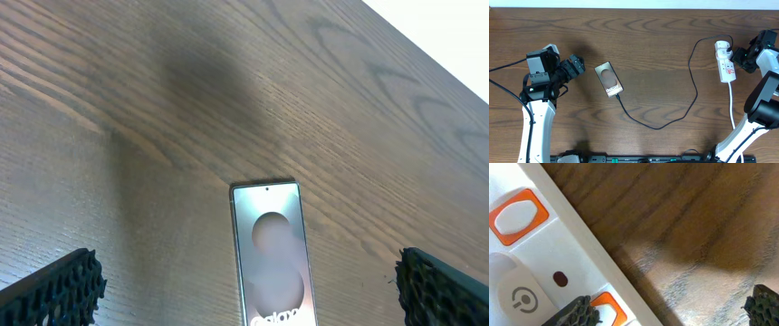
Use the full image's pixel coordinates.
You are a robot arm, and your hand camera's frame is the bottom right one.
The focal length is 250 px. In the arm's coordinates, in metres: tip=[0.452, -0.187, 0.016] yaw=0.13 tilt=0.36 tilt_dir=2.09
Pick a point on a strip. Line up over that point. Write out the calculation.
Strip: at (489, 277)
Going straight down, the gripper lands at: (669, 288)
Offset right in the image ~ -0.052 m
Offset up in the image ~ 0.019 m
Image right, in the arm's axes = (cos(yaw), sin(yaw)) = (cos(0.13), sin(0.13)) = (0.992, 0.130)
Image up, in the arm's axes = (-sin(yaw), cos(yaw)) = (-0.130, 0.992)
Move = offset right * image right + offset up * image up = -0.052 * (0.992, 0.130) + 0.019 * (-0.130, 0.992) = (-0.054, 0.012) m
New position = tip + move = (0.452, -0.187) + (-0.054, 0.012) = (0.398, -0.175) m
Length of the move = sqrt((-0.054)**2 + 0.012**2) = 0.055 m
Lined up before the move (within 0.02 m)? 0.055 >= 0.02, so no
